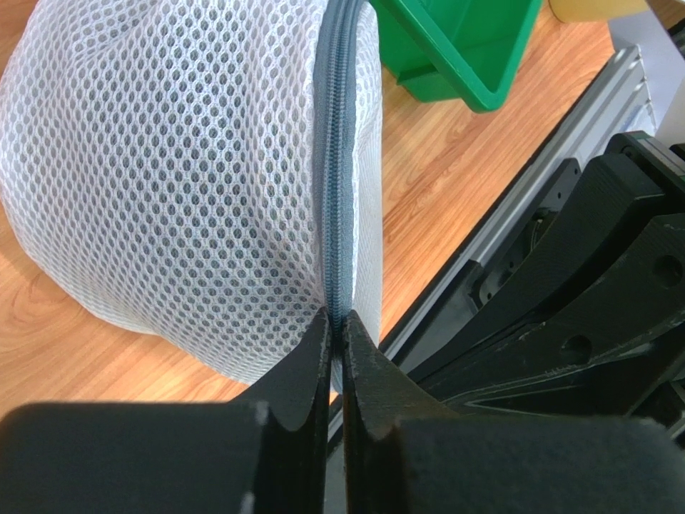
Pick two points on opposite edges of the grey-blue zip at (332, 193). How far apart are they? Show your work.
True size: about 1.1 cm
Opposite edges: (314, 193), (352, 194)
Size in the image = sqrt((352 - 314)^2 + (194 - 193)^2) = 38 px
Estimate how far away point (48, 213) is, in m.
0.159
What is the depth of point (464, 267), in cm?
38.3
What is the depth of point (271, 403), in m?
0.077
